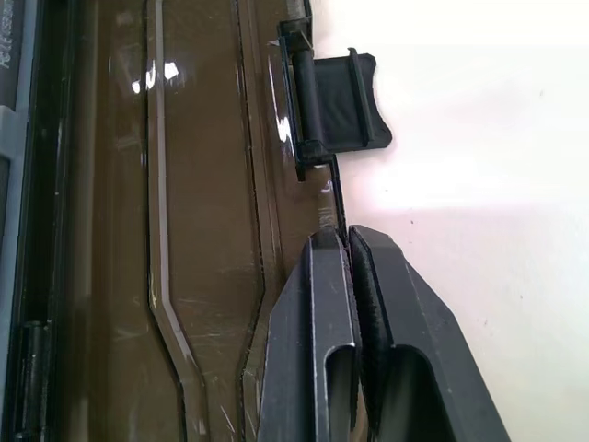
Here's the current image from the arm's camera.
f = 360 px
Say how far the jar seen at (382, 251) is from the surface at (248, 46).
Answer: Not in view
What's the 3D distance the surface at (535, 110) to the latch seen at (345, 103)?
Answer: About 6.2 cm
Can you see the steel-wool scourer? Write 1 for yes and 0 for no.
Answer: 0
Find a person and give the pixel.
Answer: Can't see any person
